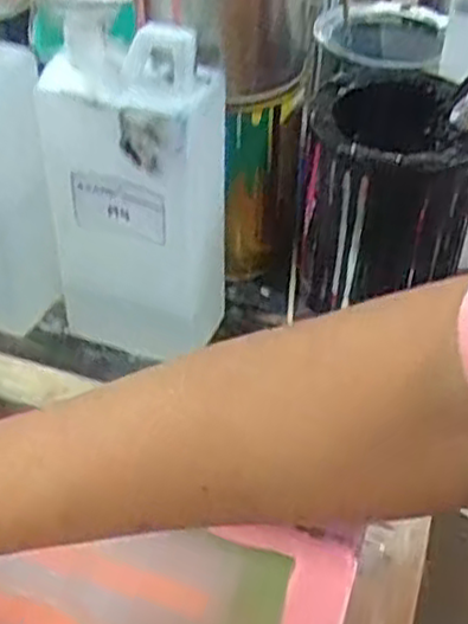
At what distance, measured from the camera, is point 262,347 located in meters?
0.338

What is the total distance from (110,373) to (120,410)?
23.8 cm

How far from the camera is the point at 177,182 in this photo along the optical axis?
0.462 meters

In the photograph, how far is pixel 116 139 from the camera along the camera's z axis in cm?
45.4

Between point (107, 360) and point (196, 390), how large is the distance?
25.3 cm

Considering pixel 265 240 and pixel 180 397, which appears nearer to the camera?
pixel 180 397

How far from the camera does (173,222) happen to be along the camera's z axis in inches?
19.04

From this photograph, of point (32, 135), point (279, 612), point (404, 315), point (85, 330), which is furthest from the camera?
point (85, 330)

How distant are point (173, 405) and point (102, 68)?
0.694ft

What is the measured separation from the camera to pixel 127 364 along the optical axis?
1.881 feet

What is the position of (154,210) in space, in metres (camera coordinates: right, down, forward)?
(-0.046, -0.058, 0.481)

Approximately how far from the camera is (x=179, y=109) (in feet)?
1.454

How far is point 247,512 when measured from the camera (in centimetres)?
34.4

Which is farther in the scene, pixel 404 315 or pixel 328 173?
pixel 328 173

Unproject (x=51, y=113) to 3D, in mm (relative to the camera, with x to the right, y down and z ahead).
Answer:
(-101, -110, 459)

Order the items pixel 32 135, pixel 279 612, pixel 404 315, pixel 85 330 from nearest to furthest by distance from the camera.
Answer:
pixel 404 315 → pixel 279 612 → pixel 32 135 → pixel 85 330

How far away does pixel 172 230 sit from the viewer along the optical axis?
488mm

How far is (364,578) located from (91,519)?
14.1 cm

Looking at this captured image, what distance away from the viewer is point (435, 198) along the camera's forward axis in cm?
49.5

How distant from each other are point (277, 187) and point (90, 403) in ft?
0.886

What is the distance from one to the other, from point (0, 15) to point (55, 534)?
44.6cm

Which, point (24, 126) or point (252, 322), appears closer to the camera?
point (24, 126)

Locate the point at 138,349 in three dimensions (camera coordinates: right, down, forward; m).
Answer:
(-0.064, 0.025, 0.569)
